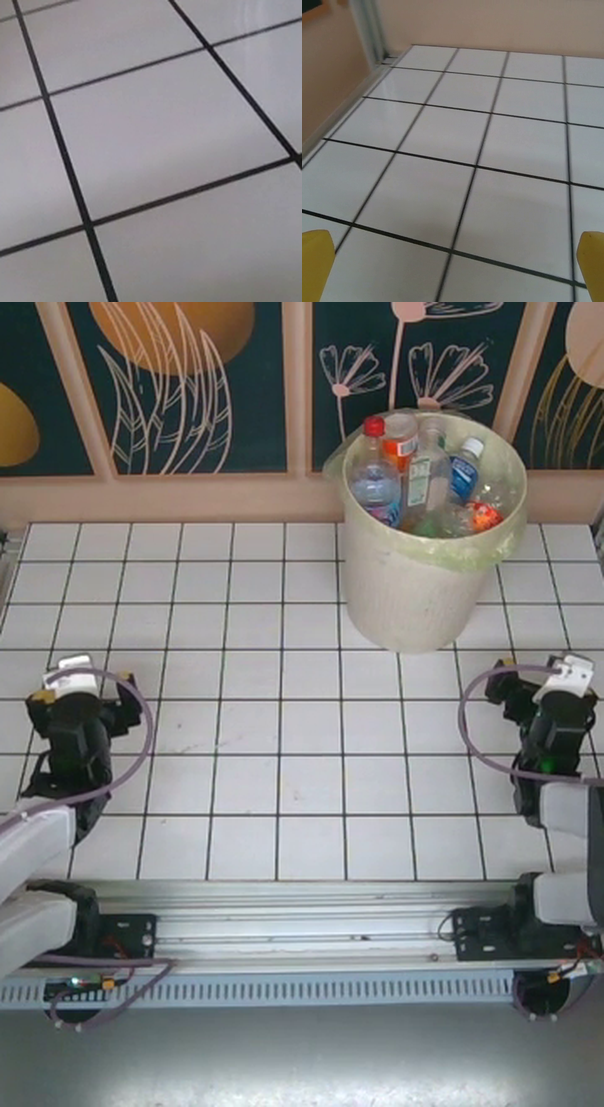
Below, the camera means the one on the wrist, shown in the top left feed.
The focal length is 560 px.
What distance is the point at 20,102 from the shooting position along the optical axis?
1.037ft

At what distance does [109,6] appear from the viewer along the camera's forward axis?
0.38m

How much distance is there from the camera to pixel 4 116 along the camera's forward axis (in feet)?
1.01

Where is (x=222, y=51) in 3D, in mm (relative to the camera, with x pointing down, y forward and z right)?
(-58, 330, 41)

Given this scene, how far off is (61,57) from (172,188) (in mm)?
130

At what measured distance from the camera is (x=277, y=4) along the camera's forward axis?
36.0 centimetres

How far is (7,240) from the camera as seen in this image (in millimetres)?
246

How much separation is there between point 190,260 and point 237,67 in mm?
130

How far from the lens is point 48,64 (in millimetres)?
340

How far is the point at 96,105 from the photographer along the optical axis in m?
0.31

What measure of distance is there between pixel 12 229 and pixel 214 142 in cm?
10.5

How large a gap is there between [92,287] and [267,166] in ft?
0.32

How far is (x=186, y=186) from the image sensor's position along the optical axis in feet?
0.85

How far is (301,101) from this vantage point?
0.29 m

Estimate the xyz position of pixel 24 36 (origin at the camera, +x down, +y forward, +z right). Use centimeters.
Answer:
(-7.7, 36.6, -8.4)

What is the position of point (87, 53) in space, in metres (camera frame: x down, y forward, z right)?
(-0.061, 0.344, -0.040)

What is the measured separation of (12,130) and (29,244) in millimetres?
78
